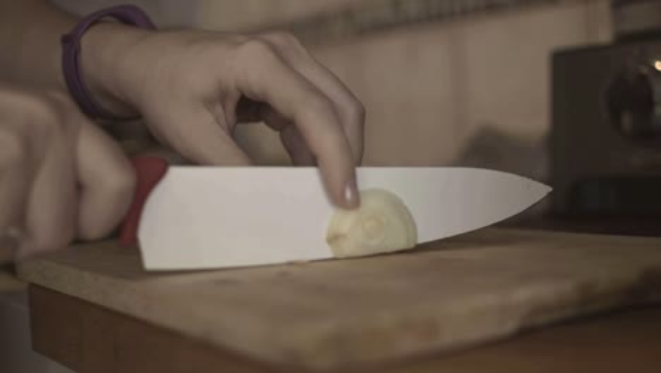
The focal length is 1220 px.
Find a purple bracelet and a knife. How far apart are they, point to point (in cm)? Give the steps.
Purple bracelet: pixel (75, 55), depth ≈ 71.7 cm
Knife: pixel (294, 208), depth ≈ 58.2 cm
Gap in the image plane ≈ 15.8 cm
Depth gap = 71.7 - 58.2 = 13.5 cm
Total distance = √(gap in the image plane² + depth gap²) = √(15.8² + 13.5²) = 20.8 cm
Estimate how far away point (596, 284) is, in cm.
52.4
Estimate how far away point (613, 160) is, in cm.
81.7
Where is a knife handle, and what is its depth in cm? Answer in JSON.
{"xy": [141, 194], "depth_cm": 59.4}
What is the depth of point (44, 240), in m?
0.592
